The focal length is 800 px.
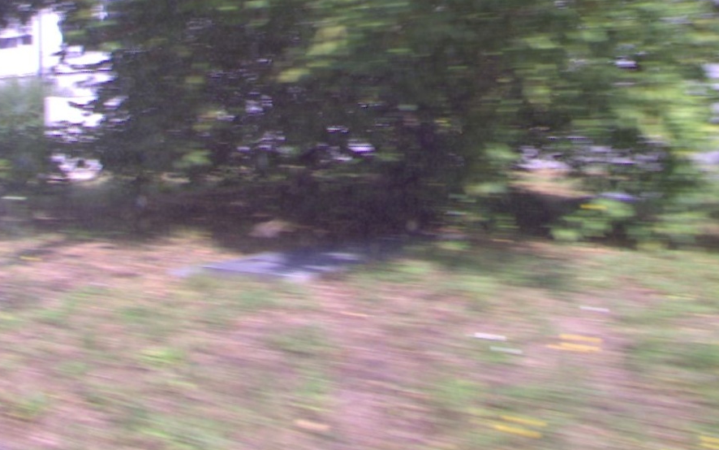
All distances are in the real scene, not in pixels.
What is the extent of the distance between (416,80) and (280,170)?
2224mm

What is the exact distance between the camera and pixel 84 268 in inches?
191

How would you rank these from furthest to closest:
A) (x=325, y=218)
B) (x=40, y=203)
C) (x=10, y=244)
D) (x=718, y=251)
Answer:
(x=40, y=203) → (x=325, y=218) → (x=10, y=244) → (x=718, y=251)

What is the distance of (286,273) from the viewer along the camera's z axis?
462cm

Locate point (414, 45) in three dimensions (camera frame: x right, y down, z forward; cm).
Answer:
(32, -100, 456)

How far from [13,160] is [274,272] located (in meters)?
3.29

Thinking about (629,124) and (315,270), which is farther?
(629,124)

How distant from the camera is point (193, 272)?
4.45 m

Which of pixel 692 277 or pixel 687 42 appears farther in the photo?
pixel 687 42

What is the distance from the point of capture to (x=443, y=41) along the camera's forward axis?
4752 mm

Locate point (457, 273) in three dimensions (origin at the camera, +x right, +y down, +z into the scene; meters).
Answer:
(0.56, 0.26, 4.53)

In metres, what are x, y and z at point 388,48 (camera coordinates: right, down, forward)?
(0.16, -0.93, 4.29)

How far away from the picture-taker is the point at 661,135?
4.89 metres

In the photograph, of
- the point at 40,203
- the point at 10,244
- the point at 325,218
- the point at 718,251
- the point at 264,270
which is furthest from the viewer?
the point at 40,203

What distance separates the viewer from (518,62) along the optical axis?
4.65 meters

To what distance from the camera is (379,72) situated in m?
4.82

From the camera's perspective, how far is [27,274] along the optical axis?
15.3 ft

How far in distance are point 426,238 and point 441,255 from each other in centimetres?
63

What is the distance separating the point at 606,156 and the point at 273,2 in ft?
8.14

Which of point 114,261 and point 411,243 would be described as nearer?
point 114,261

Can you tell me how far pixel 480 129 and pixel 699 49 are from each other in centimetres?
176

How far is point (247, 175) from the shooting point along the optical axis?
6.82 metres

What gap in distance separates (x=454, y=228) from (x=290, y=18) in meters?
1.97
